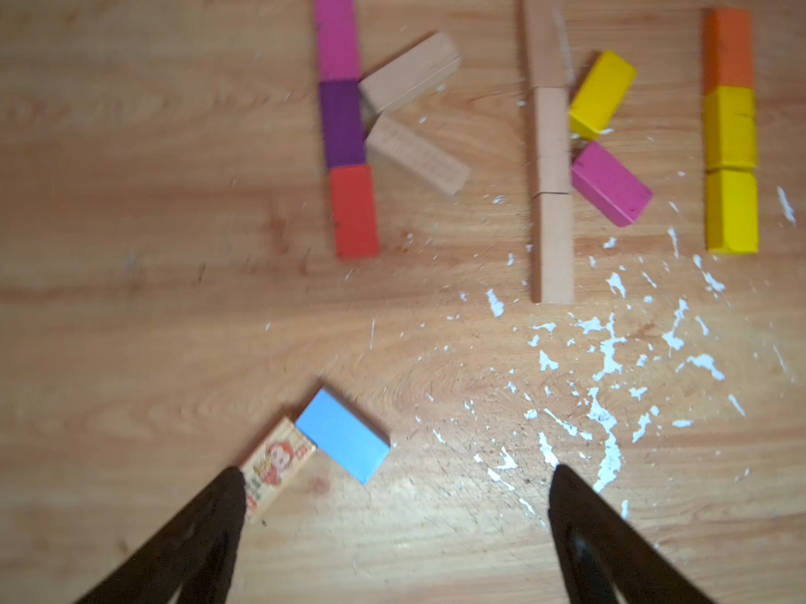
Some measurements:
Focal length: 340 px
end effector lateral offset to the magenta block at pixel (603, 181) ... 15.4 cm to the right
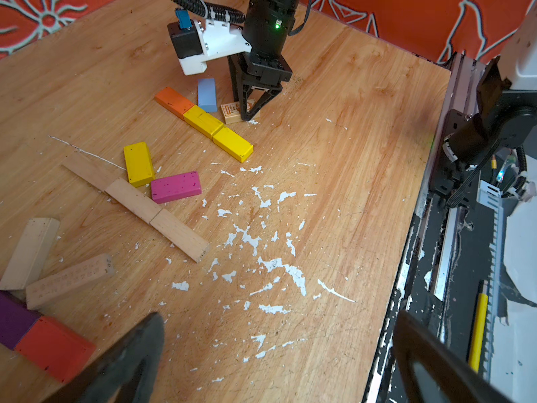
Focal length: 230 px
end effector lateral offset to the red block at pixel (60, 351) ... 20.9 cm to the left
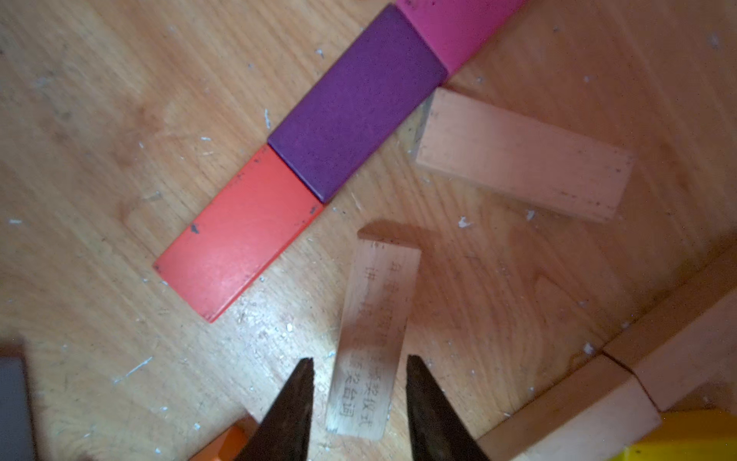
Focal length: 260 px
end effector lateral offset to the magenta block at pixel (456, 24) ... 3.1 cm to the right
